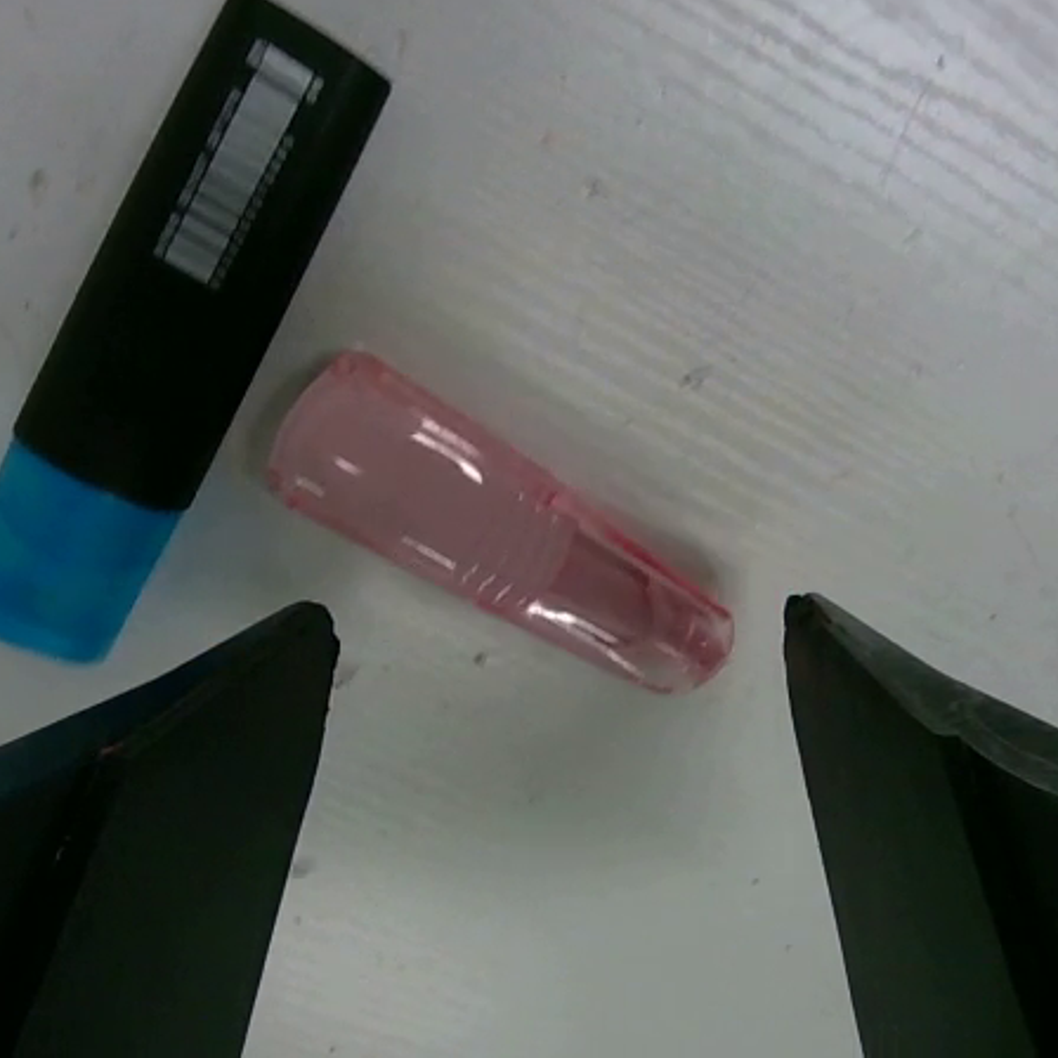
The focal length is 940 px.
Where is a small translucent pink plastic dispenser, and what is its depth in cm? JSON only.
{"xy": [379, 461], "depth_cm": 14.6}
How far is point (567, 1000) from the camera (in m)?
0.205
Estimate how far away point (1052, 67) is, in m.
0.144
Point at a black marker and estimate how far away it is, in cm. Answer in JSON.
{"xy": [225, 209], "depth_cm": 13.0}
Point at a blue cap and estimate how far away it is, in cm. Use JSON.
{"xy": [57, 560], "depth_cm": 14.2}
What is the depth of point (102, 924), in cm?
8.0
